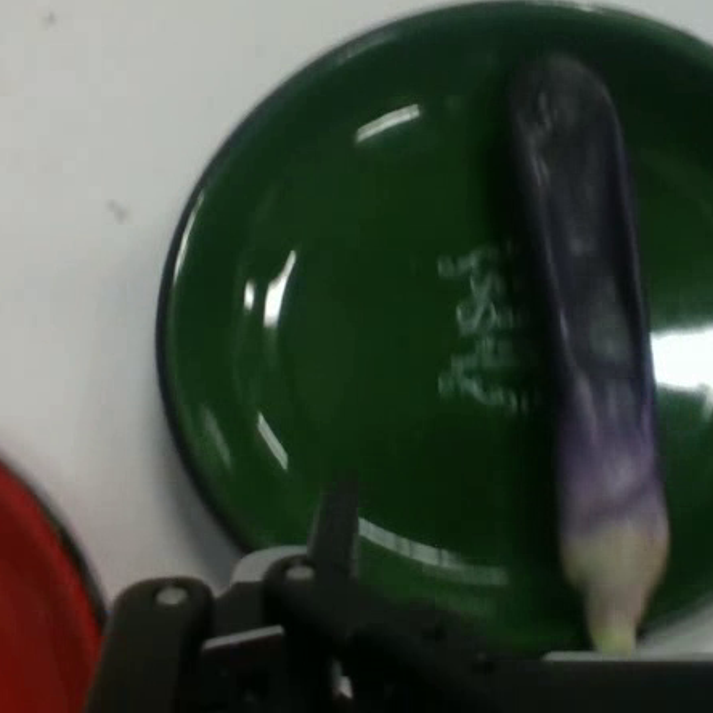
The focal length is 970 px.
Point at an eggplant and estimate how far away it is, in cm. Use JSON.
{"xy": [564, 122], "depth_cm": 32.6}
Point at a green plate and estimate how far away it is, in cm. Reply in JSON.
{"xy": [347, 304], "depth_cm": 33.5}
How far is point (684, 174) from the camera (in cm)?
33.9
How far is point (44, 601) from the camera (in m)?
0.293
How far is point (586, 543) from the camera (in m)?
0.277
